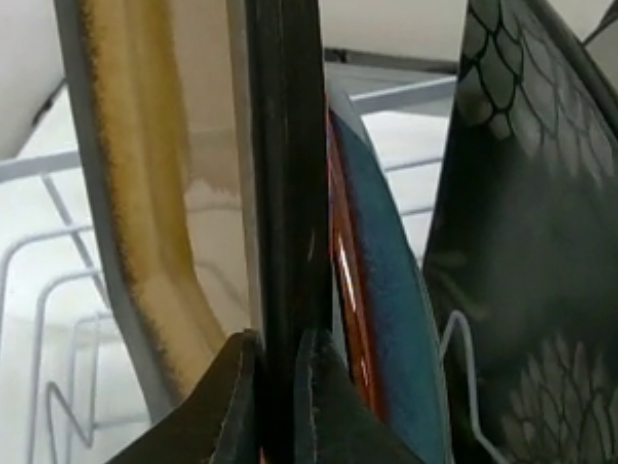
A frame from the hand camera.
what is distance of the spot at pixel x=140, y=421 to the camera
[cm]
It's 38.0 centimeters away.
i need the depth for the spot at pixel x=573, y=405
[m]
Estimated at 0.247 meters.
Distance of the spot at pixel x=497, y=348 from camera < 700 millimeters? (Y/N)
Y
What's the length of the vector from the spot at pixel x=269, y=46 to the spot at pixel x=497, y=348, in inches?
Looks like 8.2 inches.
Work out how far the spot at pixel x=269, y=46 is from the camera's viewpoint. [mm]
Maybe 119 millimeters.
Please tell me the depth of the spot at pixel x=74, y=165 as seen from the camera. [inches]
Roughly 13.2 inches.
